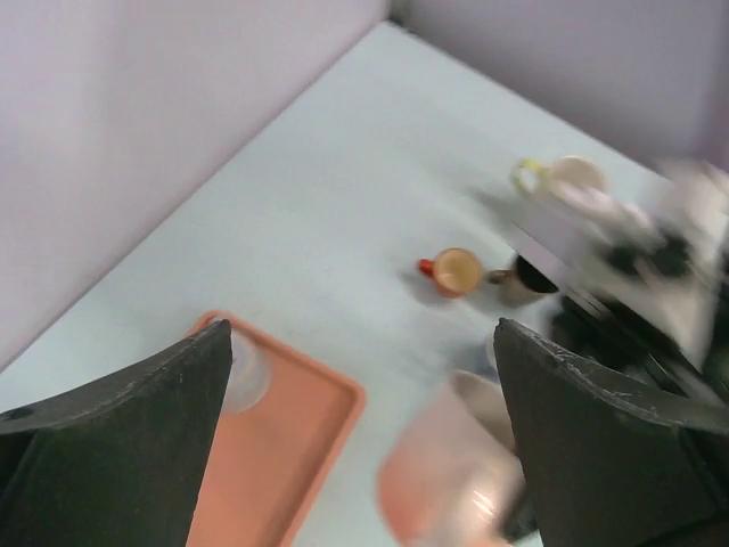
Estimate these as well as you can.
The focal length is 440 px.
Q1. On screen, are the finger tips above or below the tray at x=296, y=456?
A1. In the frame, the finger tips are above the tray at x=296, y=456.

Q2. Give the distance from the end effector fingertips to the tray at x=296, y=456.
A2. Estimated at 16.3 inches.

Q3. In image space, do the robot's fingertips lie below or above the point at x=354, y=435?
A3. The robot's fingertips appear above the point at x=354, y=435 in the image.

